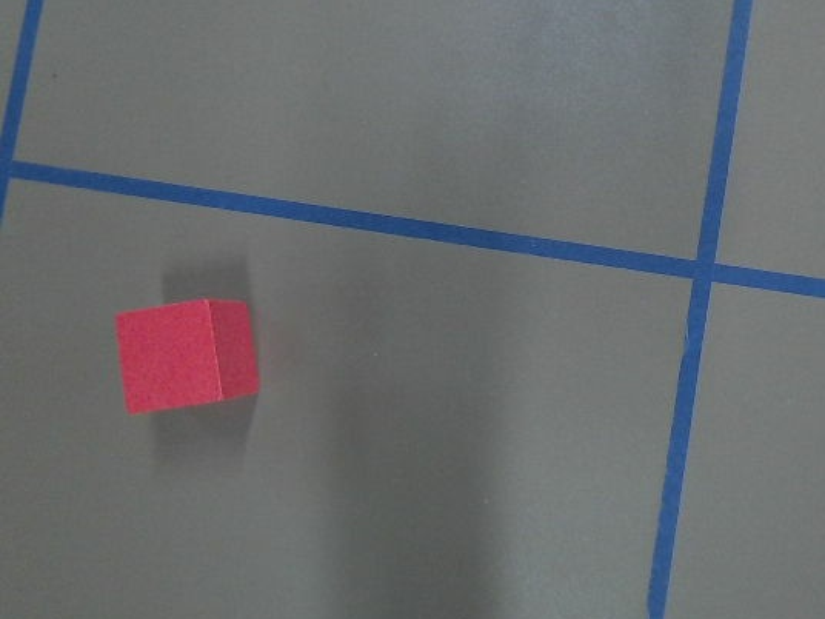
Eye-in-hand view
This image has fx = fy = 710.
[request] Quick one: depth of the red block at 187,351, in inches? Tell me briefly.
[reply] From the viewpoint of this photo, the red block at 187,351 is 13.7 in away.
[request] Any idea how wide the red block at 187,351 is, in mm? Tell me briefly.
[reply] Measured across, the red block at 187,351 comes to 65 mm.
